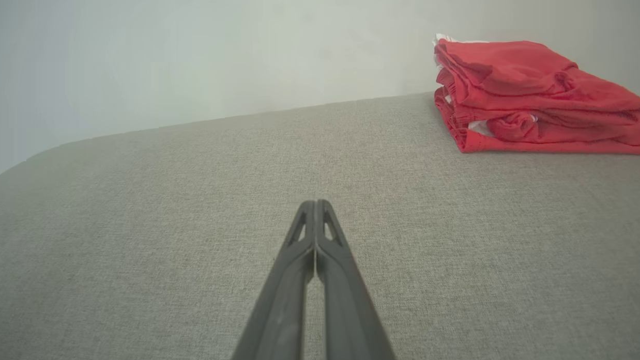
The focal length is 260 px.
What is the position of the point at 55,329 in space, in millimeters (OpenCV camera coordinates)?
(-196, 111, 173)

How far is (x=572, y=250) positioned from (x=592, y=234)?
0.082ft

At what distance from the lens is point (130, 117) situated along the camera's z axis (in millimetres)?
660

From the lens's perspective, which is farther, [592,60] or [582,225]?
[592,60]

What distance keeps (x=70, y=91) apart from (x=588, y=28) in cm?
116.6

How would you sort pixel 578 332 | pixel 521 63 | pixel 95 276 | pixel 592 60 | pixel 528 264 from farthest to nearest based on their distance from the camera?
pixel 592 60
pixel 521 63
pixel 95 276
pixel 528 264
pixel 578 332

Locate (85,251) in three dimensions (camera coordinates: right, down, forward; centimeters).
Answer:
(-21.4, 6.5, 22.4)

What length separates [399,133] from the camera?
30.0cm

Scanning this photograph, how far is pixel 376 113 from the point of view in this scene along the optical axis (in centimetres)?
36.2

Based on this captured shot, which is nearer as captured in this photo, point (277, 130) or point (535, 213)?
point (535, 213)

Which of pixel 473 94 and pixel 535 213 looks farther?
pixel 473 94

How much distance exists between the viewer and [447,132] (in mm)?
287

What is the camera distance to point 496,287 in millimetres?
145

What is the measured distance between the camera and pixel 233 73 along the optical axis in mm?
592

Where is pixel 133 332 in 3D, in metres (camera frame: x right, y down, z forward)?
(-0.124, 0.101, 0.160)

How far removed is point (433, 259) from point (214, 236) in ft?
0.562

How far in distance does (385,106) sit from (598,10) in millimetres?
505

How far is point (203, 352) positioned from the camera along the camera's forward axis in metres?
0.142

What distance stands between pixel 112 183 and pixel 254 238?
227 millimetres

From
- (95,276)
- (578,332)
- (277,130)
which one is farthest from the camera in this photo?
(277,130)

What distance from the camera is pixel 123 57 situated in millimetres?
585

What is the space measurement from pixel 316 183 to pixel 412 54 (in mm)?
446

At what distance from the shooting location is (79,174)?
13.47 inches
